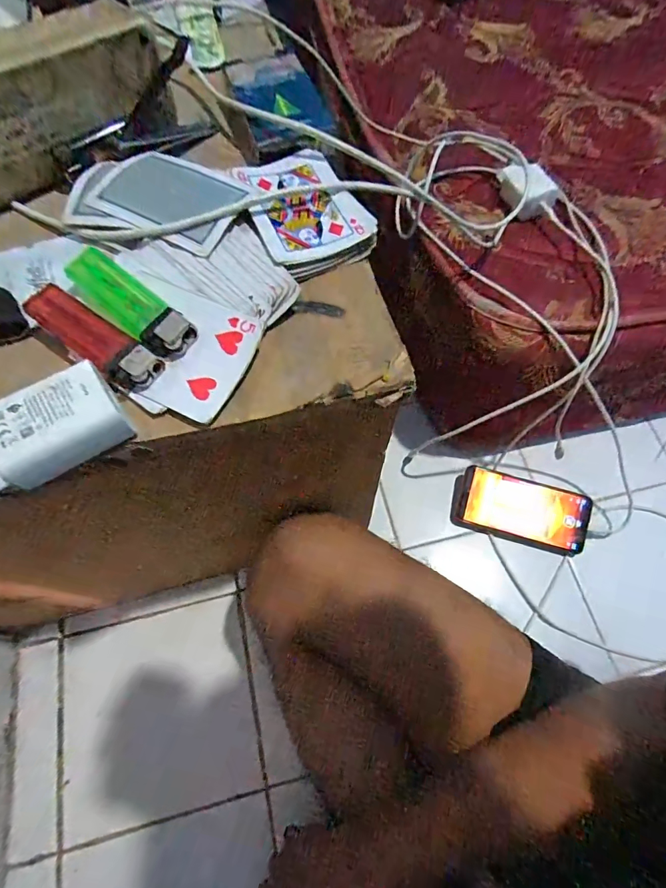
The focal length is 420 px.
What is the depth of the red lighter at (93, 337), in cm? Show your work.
Opposite edges: (30, 297), (149, 382)
True size across the line of sight ≈ 7.5 cm
Apparent size = √((149 - 30)² + (382 - 297)²) = 146 px
Depth = focal length × true size / apparent size = 420 × 7.5 / 146 = 21.6 cm
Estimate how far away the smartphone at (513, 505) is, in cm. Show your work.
Opposite edges: (453, 492), (588, 529)
True size across the line of sight ≈ 17.9 cm
Apparent size = √((588 - 453)² + (529 - 492)²) = 140 px
Depth = focal length × true size / apparent size = 420 × 17.9 / 140 = 53.7 cm
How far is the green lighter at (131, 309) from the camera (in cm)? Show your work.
Opposite edges: (72, 260), (183, 350)
True size across the line of sight ≈ 7.6 cm
Apparent size = √((183 - 72)² + (350 - 260)²) = 143 px
Depth = focal length × true size / apparent size = 420 × 7.6 / 143 = 22.3 cm
